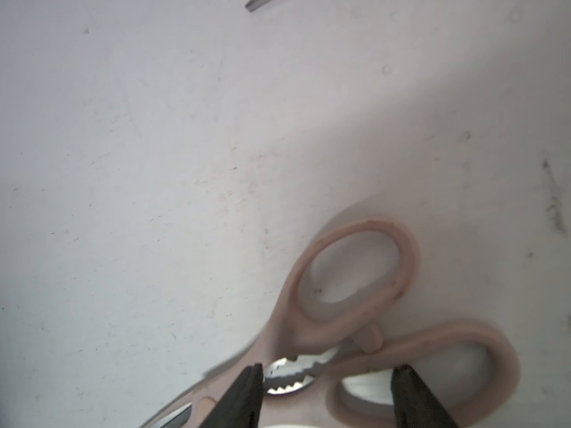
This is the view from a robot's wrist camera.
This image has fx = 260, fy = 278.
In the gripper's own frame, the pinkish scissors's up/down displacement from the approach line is 15 millimeters down.
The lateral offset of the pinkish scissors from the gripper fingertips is 8 millimeters left.
